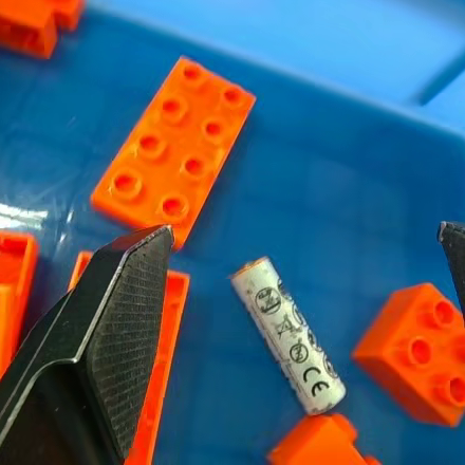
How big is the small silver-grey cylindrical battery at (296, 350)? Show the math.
True size ≈ 4.7 cm
Endpoints: (246, 265), (330, 408)
Size in pixels = sqrt((330 - 246)^2 + (408 - 265)^2) = 166 px
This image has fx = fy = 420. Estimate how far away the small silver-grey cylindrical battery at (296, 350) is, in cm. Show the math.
Depth = focal length * true size / size in pixels = 420 * 4.7 / 166 = 11.9 cm
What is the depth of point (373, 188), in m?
0.170
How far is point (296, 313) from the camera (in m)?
0.126
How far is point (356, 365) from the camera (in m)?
0.137
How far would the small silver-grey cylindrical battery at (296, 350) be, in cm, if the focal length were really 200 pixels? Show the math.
Depth = focal length * true size / size in pixels = 200 * 4.7 / 166 = 5.7 cm
